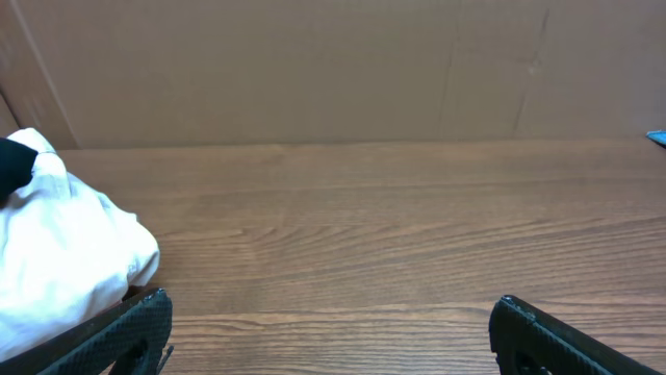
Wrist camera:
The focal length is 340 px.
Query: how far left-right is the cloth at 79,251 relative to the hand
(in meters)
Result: left 0.185
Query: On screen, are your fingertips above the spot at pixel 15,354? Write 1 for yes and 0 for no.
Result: 1
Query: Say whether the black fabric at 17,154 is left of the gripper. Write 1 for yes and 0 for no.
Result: 1
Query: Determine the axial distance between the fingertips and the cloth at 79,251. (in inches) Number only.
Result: 5.0
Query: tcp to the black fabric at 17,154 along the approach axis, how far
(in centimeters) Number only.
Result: 17.6
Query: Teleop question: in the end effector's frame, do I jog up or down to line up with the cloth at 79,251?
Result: down
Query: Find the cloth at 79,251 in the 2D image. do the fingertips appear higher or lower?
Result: lower
